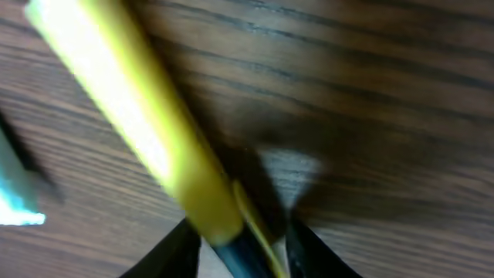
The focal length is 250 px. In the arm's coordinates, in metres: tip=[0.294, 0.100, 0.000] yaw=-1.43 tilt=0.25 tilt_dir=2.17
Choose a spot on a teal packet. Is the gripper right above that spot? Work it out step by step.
Teal packet: at (19, 215)
Where the gripper would land: (244, 229)
Error right in the image: about -0.104 m
Error up in the image: about -0.010 m, ignoring height (the point only appears above the landing spot because of the viewpoint)
Image right, in the arm's axes = (cos(yaw), sin(yaw)) = (cos(-1.43), sin(-1.43)) = (0.140, -0.990)
Image up, in the arm's axes = (-sin(yaw), cos(yaw)) = (0.990, 0.140)
Move = error right * image right + error up * image up = -0.104 * (0.140, -0.990) + (-0.010) * (0.990, 0.140) = (-0.024, 0.102) m
Goal = tip + move = (0.294, 0.100) + (-0.024, 0.102) = (0.270, 0.202) m
Distance to move = sqrt((-0.024)^2 + 0.102^2) = 0.105 m
Lined up (within 0.02 m)? 0.105 >= 0.02, so no
